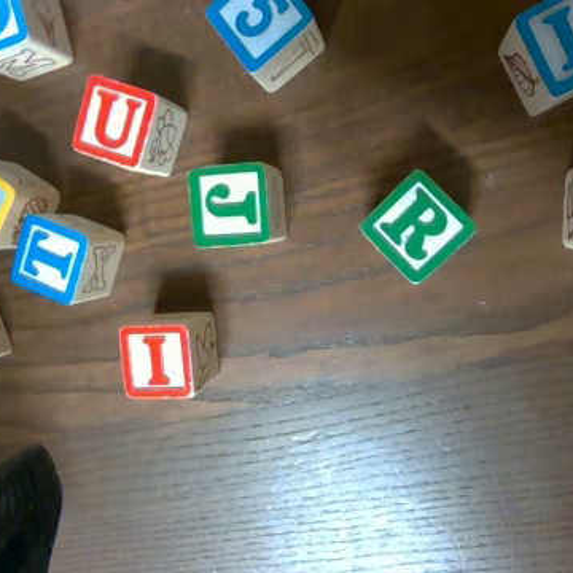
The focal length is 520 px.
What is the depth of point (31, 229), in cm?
20.8
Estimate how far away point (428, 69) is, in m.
0.203
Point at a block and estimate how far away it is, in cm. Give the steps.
Pixel: (237, 201)
Endpoints: (234, 164), (241, 246)
Size in pixels = sqrt((241 - 234)^2 + (246 - 164)^2) = 82 px
Real size ≈ 3.0 cm
Depth = focal length * real size / size in pixels = 520 * 3.0 / 82 = 19.0 cm
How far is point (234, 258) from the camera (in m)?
0.226
